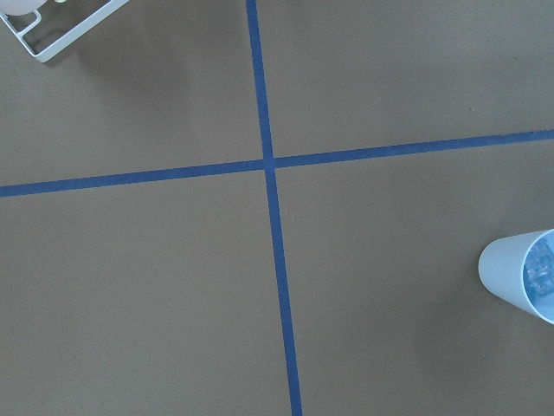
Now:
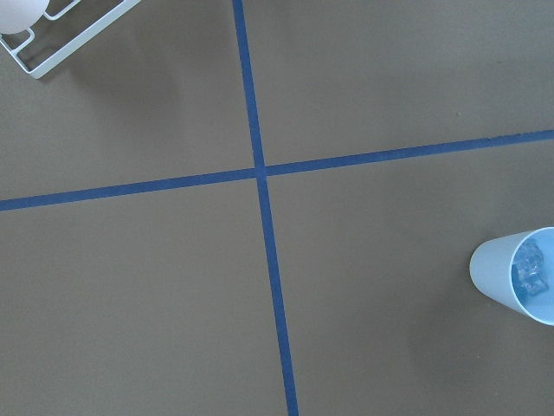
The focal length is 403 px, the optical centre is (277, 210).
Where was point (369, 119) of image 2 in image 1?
[380, 112]
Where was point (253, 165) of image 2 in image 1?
[261, 157]
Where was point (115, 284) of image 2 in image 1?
[119, 274]
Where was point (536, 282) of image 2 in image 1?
[545, 283]
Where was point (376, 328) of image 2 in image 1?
[382, 324]
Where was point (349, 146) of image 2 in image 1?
[359, 140]
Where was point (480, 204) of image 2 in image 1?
[491, 202]
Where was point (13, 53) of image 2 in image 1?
[19, 35]
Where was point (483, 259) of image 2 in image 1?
[492, 258]
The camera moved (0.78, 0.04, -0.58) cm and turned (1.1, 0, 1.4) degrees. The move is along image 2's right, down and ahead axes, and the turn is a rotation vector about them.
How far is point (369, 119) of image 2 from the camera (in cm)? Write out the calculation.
In image 1: (380, 112)
Lens distortion: small
With the camera's turn undone = (380, 112) rotated by (-1.1, 0, -1.4) degrees = (377, 118)
Disparity in x = 377 − 369 = 8 px, too small to triangulate
Depth by eye ≈ 40.2 cm
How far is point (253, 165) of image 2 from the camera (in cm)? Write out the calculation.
In image 1: (261, 157)
Lens distortion: small
With the camera's turn undone = (261, 157) rotated by (-1.1, 0, -1.4) degrees = (260, 165)
Disparity in x = 260 − 253 = 7 px, too small to triangulate
Depth by eye ≈ 39.5 cm
